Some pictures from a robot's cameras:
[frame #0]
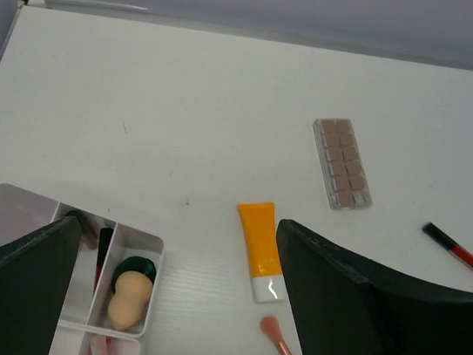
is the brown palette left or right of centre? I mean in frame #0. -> right
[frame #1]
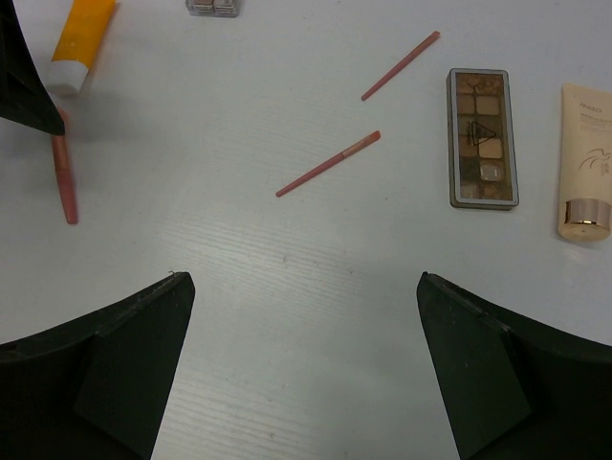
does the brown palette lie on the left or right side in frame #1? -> right
